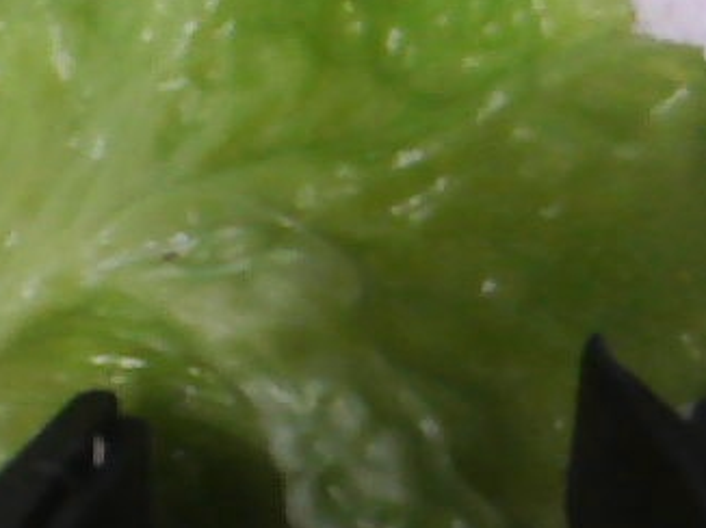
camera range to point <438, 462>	11 cm
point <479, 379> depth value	12 cm
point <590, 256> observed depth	12 cm
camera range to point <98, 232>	12 cm
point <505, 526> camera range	11 cm
